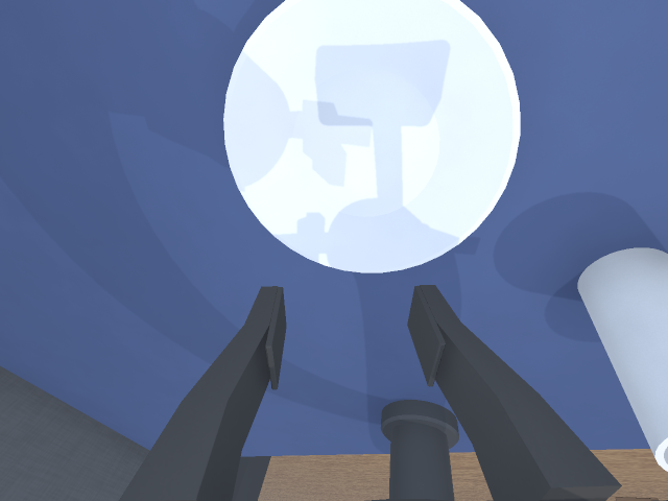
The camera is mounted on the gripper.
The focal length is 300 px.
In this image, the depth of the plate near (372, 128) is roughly 17.0cm.
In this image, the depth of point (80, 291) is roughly 33.7cm.
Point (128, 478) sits 63.5cm from the camera.
